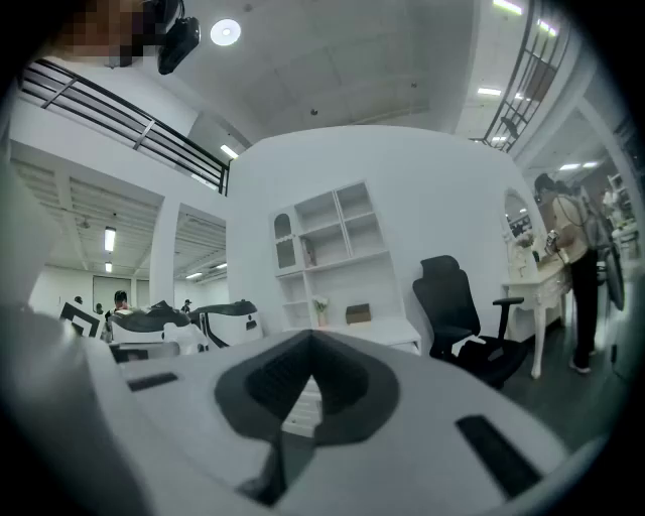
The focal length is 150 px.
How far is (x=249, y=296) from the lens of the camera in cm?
167.9

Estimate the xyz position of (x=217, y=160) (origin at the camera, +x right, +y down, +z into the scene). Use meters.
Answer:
(-1.719, -1.644, 2.037)

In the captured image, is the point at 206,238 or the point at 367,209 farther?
the point at 206,238

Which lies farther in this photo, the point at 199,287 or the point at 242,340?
the point at 199,287

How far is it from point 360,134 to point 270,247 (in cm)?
170.3

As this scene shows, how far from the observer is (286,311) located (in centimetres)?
130.6

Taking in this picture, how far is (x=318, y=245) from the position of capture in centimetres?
146.9

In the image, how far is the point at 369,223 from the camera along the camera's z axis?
1.294 m

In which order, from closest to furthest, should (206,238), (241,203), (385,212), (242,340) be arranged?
1. (242,340)
2. (385,212)
3. (241,203)
4. (206,238)

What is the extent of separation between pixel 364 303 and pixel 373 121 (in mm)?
4912

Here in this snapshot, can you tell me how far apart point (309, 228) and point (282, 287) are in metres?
0.639

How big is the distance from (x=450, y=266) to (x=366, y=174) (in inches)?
45.13

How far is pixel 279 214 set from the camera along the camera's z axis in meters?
1.389

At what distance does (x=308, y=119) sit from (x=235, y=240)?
3920mm

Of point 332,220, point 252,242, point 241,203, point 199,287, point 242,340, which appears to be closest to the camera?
point 242,340

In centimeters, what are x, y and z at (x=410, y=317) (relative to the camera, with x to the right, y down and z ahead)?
(77.2, 50.7, 112.0)

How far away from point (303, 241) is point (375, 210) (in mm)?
648

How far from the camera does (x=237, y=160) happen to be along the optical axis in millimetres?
2171

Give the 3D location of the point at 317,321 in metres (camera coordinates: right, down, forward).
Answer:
(-0.008, 0.548, 1.240)

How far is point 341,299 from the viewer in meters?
1.334

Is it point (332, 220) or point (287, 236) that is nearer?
point (287, 236)

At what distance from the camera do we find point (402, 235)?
48.15 inches

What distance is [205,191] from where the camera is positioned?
67.63 inches
